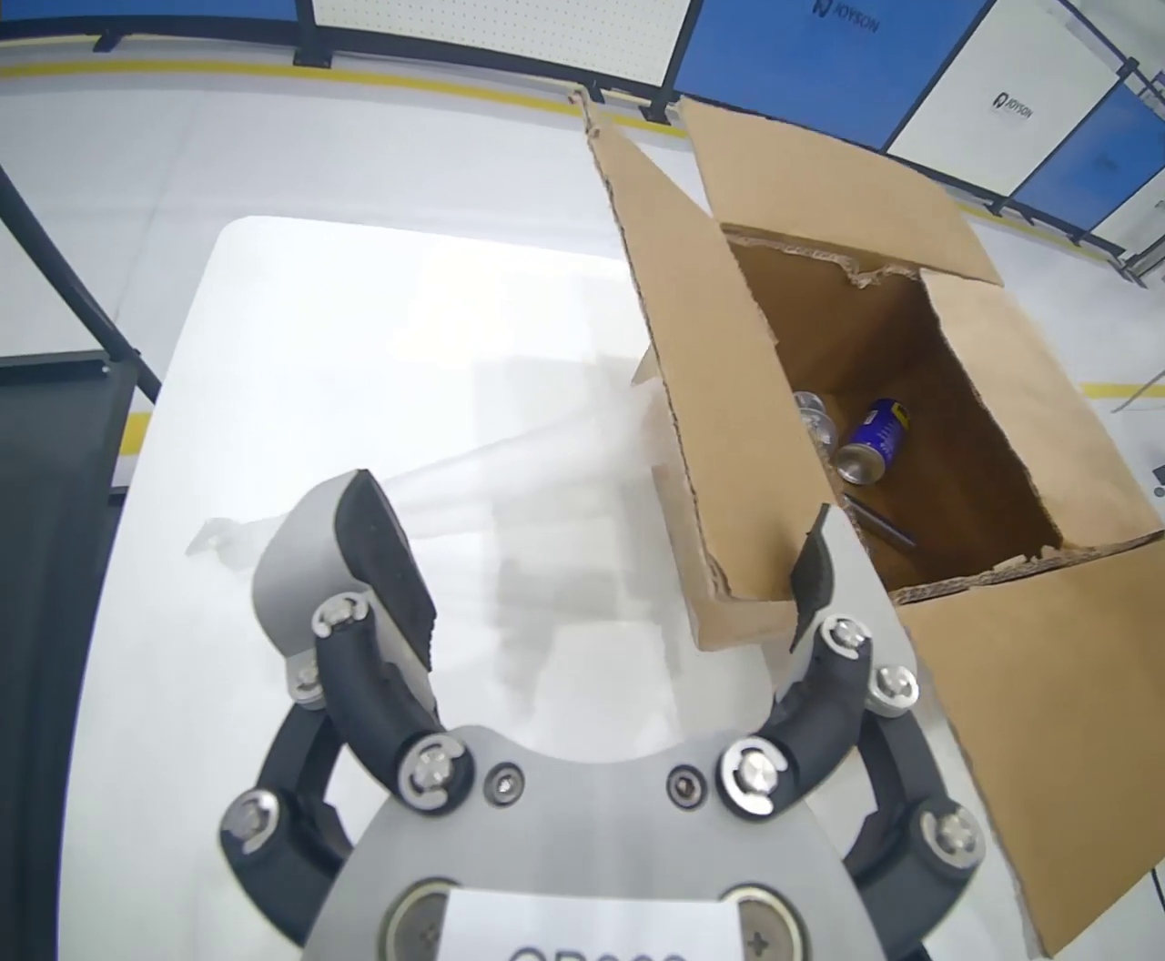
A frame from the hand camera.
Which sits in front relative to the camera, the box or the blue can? the box
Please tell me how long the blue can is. ~8.9 centimetres
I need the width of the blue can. ~3.9 centimetres
